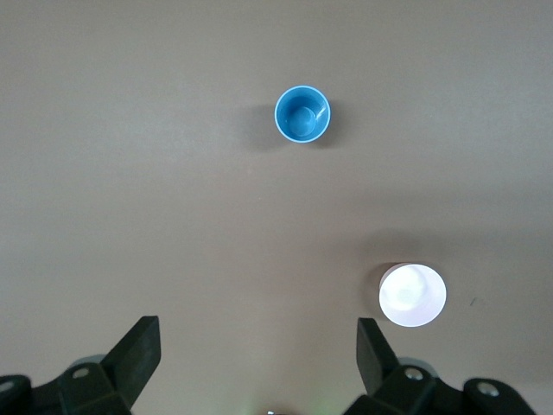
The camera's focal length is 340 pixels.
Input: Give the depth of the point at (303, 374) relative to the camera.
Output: Estimated at 67.6 cm.
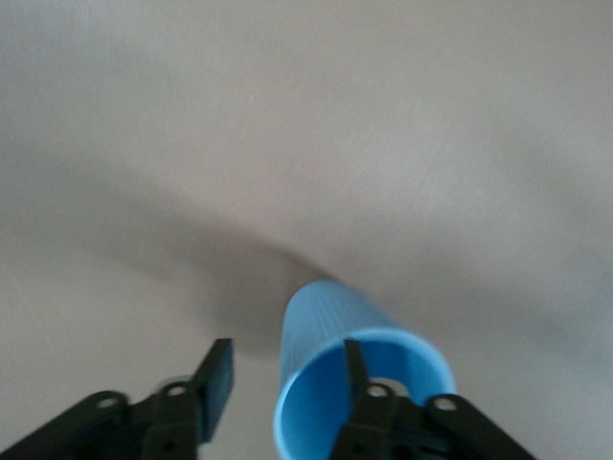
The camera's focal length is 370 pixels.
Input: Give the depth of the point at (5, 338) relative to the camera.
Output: Estimated at 23.1 cm.
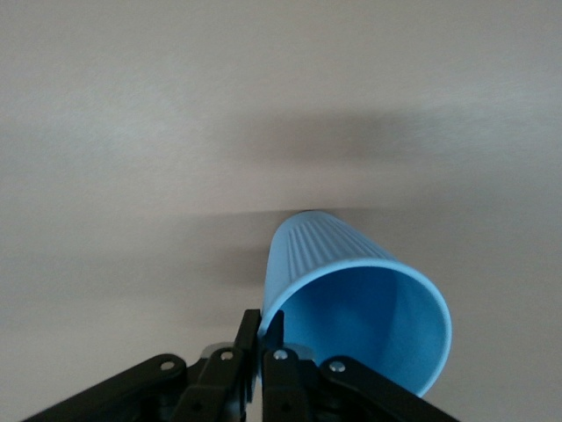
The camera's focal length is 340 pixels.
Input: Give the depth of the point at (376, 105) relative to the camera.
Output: Estimated at 21.5 cm.
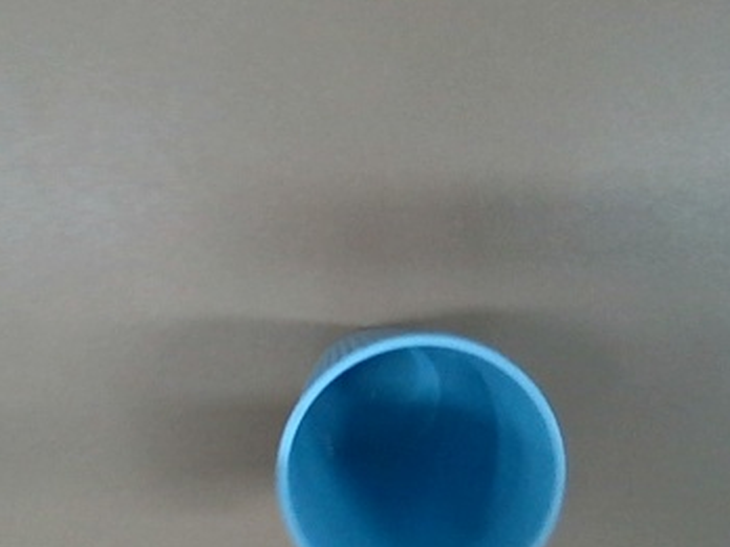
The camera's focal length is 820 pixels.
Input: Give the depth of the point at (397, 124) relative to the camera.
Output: Estimated at 31.7 cm.
